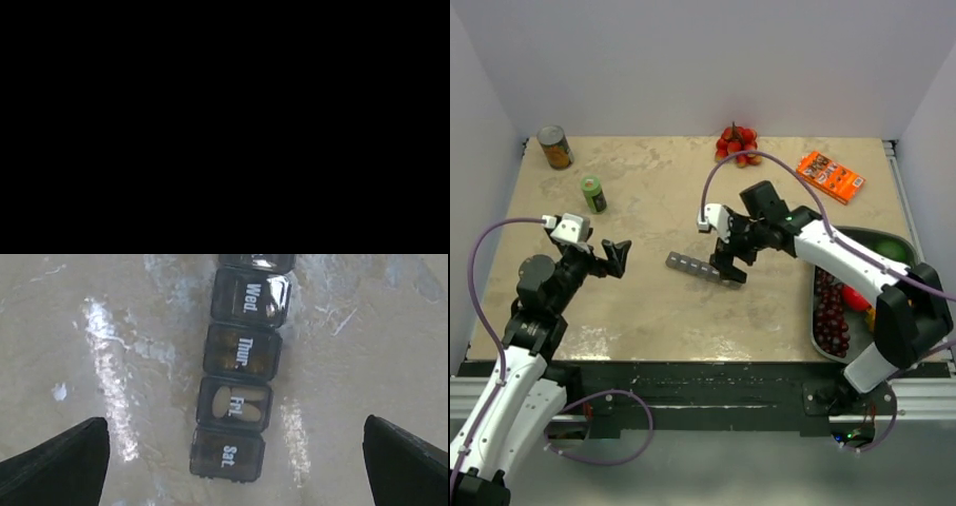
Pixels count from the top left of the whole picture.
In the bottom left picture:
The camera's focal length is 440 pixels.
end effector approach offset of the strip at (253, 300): 9 cm
